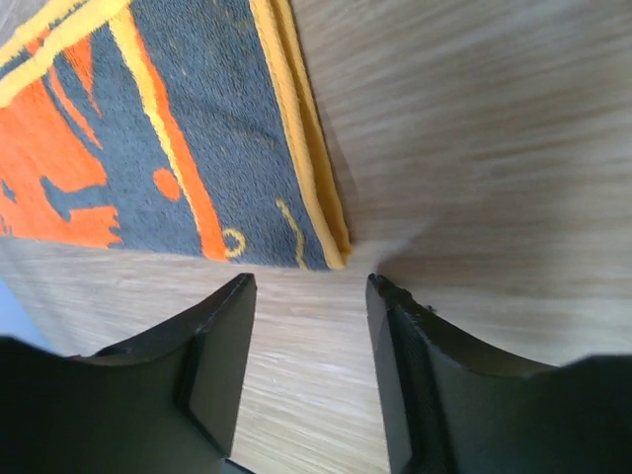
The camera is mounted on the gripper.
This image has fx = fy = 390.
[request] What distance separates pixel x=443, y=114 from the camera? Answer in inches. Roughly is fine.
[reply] Around 4 in
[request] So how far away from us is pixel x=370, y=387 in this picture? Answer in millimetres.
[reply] Around 188 mm
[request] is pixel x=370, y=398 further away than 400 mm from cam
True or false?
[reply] False
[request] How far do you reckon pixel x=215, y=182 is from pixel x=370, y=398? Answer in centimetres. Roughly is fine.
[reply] Around 13 cm
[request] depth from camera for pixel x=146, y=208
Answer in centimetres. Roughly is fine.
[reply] Around 22 cm
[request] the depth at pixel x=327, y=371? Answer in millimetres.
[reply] Around 204 mm
